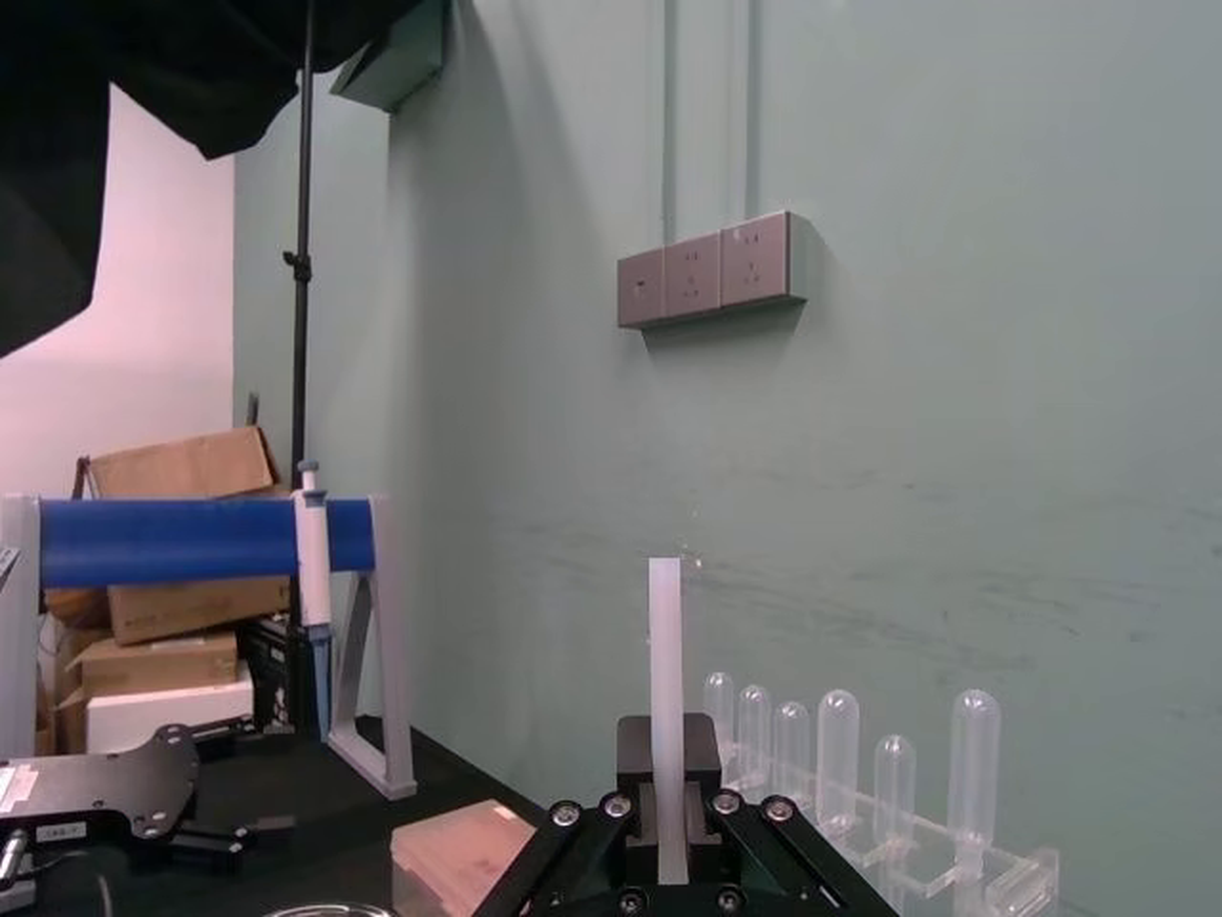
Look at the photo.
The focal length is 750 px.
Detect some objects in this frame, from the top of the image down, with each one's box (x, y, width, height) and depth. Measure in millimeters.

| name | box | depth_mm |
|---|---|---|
| black light stand | [283, 0, 32, 489] | 1159 |
| wall power socket | [617, 212, 204, 117] | 789 |
| cardboard box | [90, 426, 198, 220] | 1778 |
| cardboard box | [71, 632, 166, 65] | 1640 |
| white box | [86, 663, 168, 90] | 1530 |
| clear test tube rack | [705, 672, 355, 245] | 259 |
| clear plastic test tube | [703, 672, 34, 98] | 338 |
| clear plastic test tube | [739, 684, 32, 118] | 319 |
| clear plastic test tube | [815, 690, 44, 145] | 276 |
| clear plastic test tube | [947, 690, 54, 185] | 249 |
| clear plastic test tube | [773, 701, 38, 109] | 298 |
| clear plastic test tube | [873, 736, 42, 112] | 261 |
| cardboard box | [391, 800, 144, 117] | 488 |

